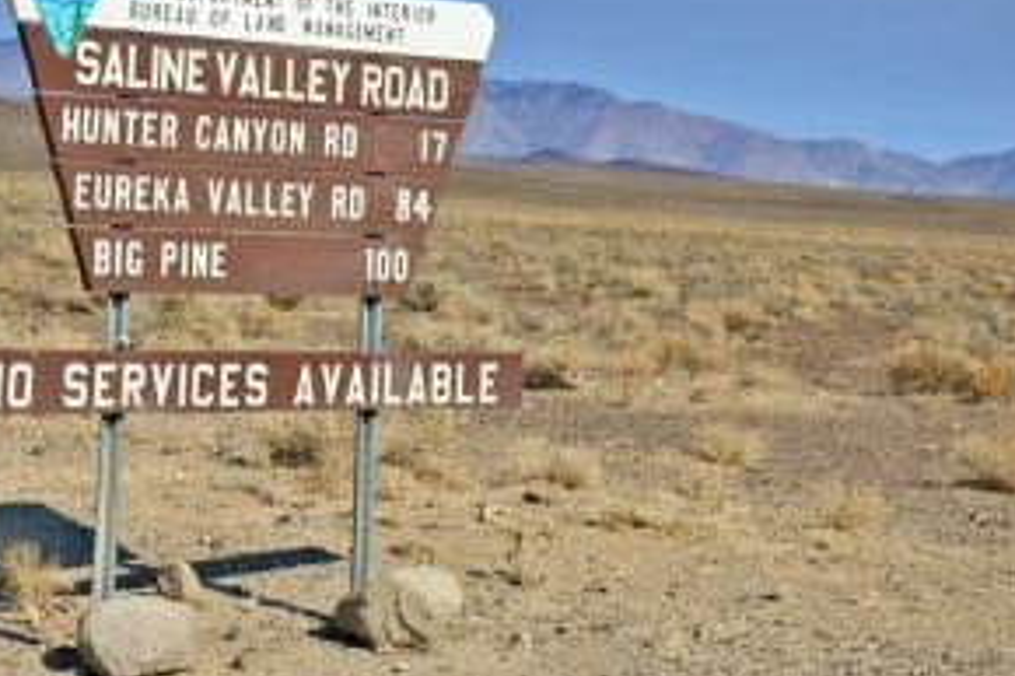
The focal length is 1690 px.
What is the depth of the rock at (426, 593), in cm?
839.8
